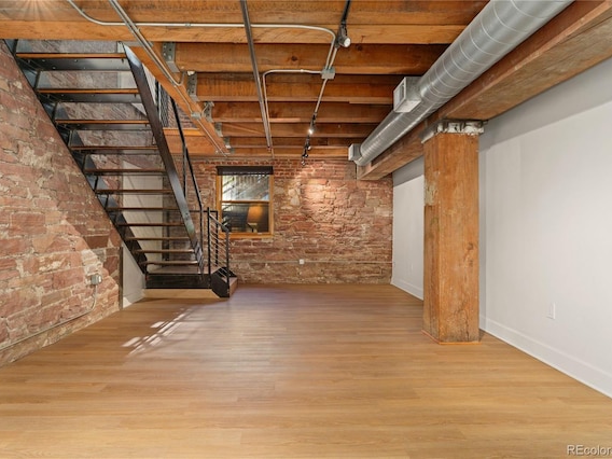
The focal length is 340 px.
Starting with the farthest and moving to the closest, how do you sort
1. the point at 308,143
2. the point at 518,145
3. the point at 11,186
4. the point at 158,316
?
the point at 308,143 > the point at 158,316 > the point at 518,145 > the point at 11,186

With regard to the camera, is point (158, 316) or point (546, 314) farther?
point (158, 316)

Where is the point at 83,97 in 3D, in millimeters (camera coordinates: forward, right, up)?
(3301, -2214, 1312)

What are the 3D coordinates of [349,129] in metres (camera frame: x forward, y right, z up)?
(4.92, 0.62, 1.43)

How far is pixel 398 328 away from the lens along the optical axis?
3915 mm

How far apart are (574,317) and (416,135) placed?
2.31m

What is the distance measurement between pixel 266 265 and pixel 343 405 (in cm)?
475

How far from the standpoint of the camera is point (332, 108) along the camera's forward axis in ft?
13.6

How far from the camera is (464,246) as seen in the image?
3381mm

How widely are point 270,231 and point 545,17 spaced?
5.53 metres

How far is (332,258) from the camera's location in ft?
22.5

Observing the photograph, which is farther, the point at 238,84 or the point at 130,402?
the point at 238,84

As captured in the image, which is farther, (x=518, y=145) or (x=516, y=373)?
(x=518, y=145)

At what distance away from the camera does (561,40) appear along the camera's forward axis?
75.8 inches

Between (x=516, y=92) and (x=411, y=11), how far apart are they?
3.59ft

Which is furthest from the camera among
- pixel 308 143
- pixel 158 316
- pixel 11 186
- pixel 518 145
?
pixel 308 143

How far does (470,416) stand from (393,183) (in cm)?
529

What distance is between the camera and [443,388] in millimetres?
2475

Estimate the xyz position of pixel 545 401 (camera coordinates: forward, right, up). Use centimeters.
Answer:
(232, 158, -113)

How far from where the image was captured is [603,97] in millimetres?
2479

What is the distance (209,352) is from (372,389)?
4.85 ft

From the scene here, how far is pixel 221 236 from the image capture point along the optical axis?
22.3 feet

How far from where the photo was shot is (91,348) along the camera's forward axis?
3122 millimetres
